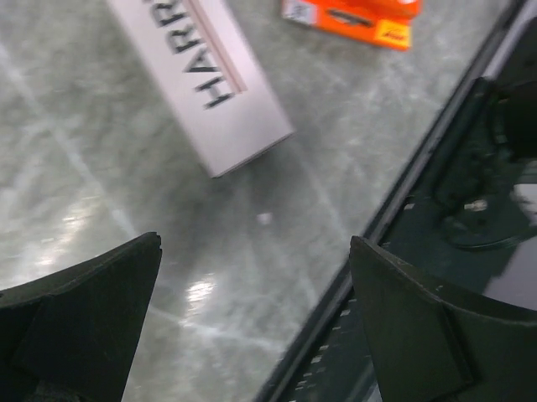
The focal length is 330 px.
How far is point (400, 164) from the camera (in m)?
0.26
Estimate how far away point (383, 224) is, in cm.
26.2
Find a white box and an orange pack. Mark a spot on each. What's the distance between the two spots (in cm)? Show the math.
White box: at (196, 54), depth ≈ 18.1 cm
Orange pack: at (379, 23), depth ≈ 23.2 cm
Offset across the image ≈ 12.8 cm
Depth offset = 23.2 − 18.1 = 5.1 cm
Distance = √(offset across the image² + depth offset²) = √(12.8² + 5.1²) = 13.8 cm
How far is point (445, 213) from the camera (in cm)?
27.5
